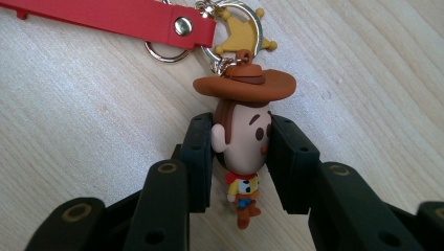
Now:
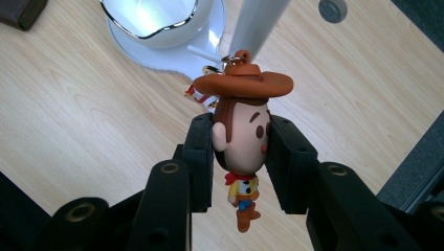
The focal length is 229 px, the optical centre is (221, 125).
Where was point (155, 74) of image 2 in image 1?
out of view
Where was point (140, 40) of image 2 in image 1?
out of view
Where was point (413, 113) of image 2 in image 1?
out of view
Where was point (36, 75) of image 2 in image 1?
out of view
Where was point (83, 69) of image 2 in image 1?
out of view
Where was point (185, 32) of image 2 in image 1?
out of view
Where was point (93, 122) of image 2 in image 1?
out of view
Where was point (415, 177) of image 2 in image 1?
out of view
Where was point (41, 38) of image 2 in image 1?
out of view
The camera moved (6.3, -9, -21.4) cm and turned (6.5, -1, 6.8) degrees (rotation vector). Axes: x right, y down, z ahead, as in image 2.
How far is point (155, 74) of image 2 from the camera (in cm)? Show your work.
Match in image 1: out of view, so can't triangulate
Depth by eye ~ 33.0 cm
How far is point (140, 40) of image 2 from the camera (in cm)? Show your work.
Match in image 1: out of view, so can't triangulate
Depth by eye ~ 26.3 cm
